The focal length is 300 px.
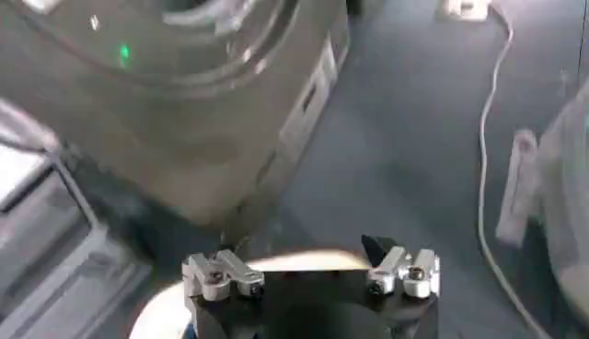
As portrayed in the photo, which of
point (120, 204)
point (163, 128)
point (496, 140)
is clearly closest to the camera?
point (163, 128)

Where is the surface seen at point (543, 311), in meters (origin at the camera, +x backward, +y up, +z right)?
(-0.472, -0.216, 0.388)

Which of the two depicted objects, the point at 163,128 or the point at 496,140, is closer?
the point at 163,128

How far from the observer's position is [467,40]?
30.03 inches

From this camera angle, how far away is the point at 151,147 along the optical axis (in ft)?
1.466

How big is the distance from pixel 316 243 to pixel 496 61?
23.57 inches

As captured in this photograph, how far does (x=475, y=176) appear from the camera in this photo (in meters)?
0.604

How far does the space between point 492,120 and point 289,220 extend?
0.491 meters

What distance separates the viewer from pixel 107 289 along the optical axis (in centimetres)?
64.1

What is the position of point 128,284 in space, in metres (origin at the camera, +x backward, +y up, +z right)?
(-0.700, -0.257, -0.387)

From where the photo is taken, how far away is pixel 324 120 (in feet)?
2.605

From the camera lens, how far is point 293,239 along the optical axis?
0.670 meters

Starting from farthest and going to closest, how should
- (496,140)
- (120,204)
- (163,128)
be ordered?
(120,204) → (496,140) → (163,128)

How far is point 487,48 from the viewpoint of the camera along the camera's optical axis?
0.735 m

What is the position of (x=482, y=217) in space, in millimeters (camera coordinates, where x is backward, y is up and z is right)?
(-563, -83, 350)

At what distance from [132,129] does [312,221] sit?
402 millimetres

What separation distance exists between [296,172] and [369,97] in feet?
0.892

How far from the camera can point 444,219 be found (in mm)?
585

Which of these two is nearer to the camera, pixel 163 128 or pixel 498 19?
pixel 163 128

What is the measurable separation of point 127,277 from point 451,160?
75.6 cm

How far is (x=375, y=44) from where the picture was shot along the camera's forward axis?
0.865 m

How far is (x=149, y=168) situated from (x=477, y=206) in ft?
1.913

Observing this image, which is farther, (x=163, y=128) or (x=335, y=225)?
(x=335, y=225)
